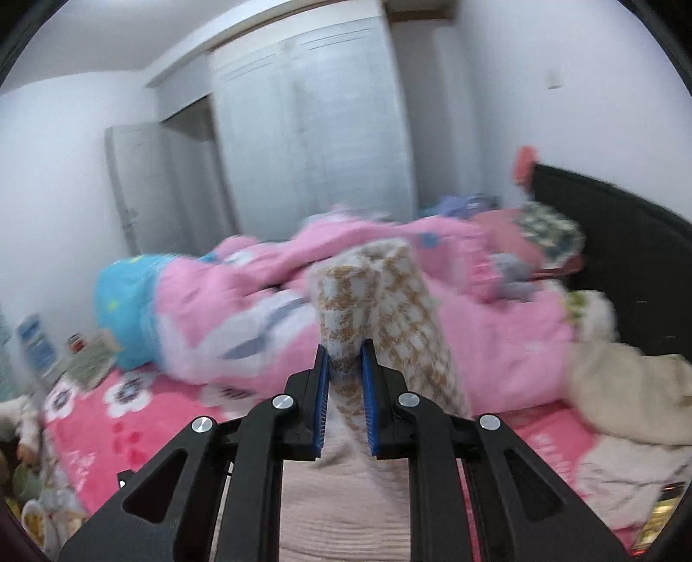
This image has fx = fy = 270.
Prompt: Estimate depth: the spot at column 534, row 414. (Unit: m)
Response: About 0.392 m.

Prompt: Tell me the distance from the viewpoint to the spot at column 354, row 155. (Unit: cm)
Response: About 193.6 cm.

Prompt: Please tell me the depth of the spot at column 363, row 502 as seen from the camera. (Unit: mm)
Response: About 326 mm.

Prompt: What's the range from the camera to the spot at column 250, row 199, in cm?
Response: About 231.2 cm.

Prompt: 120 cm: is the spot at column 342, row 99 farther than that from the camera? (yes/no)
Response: Yes.

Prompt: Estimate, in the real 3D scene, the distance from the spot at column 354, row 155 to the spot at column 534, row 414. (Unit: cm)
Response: About 203.7 cm.

